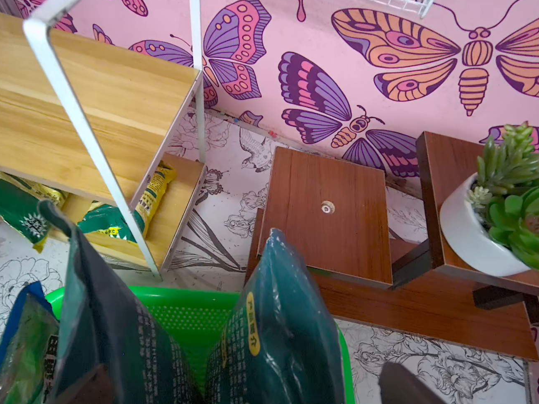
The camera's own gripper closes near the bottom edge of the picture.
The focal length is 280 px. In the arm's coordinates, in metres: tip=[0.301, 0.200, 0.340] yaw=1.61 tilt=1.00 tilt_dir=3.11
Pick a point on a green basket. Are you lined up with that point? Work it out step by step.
Green basket: pixel (192, 314)
Where the gripper would land, going straight down: (234, 389)
Offset right in the picture ~ -0.044 m
Offset up in the picture ~ 0.082 m
Picture right, in the arm's axes = (cos(yaw), sin(yaw)) = (cos(1.61), sin(1.61)) = (-0.039, 0.999)
Picture up, in the arm's axes = (-sin(yaw), cos(yaw)) = (-0.999, -0.039)
Move = offset right * picture right + offset up * picture up = -0.044 * (-0.039, 0.999) + 0.082 * (-0.999, -0.039) = (-0.080, -0.047) m
Target = tip + move = (0.301, 0.200) + (-0.080, -0.047) = (0.221, 0.153) m
Distance to move = sqrt((-0.080)**2 + (-0.047)**2) = 0.093 m
Lined up (within 0.02 m)? 0.093 >= 0.02, so no
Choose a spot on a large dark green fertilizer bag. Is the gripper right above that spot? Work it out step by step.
Large dark green fertilizer bag: pixel (274, 391)
Where the gripper would land, going straight down: (234, 389)
Offset right in the picture ~ 0.018 m
Offset up in the picture ~ -0.002 m
Picture right, in the arm's axes = (cos(yaw), sin(yaw)) = (cos(1.61), sin(1.61)) = (-0.039, 0.999)
Picture up, in the arm's axes = (-sin(yaw), cos(yaw)) = (-0.999, -0.039)
Move = offset right * picture right + offset up * picture up = 0.018 * (-0.039, 0.999) + (-0.002) * (-0.999, -0.039) = (0.001, 0.018) m
Target = tip + move = (0.301, 0.200) + (0.001, 0.018) = (0.302, 0.218) m
Distance to move = sqrt(0.001**2 + 0.018**2) = 0.018 m
Lined up (within 0.02 m)? 0.018 < 0.02, so yes
